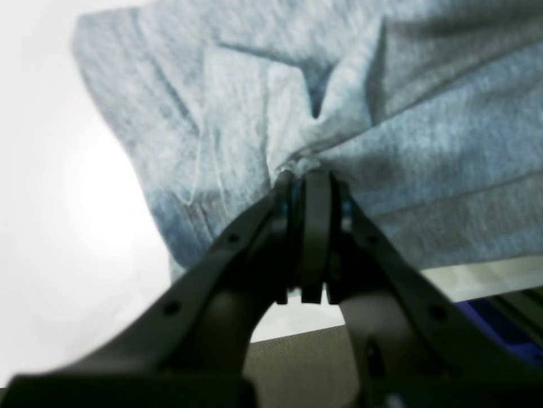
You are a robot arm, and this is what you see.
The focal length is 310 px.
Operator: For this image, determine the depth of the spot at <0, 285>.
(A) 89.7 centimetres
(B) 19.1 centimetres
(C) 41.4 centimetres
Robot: B
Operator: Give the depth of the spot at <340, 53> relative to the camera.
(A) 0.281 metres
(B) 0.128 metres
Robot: B
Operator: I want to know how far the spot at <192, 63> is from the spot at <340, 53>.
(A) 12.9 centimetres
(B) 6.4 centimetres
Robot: B
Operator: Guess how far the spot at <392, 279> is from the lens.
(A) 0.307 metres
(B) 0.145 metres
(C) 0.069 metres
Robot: C
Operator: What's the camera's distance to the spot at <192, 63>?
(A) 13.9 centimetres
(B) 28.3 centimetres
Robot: A
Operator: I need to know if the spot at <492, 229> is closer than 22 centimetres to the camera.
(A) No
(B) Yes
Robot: B
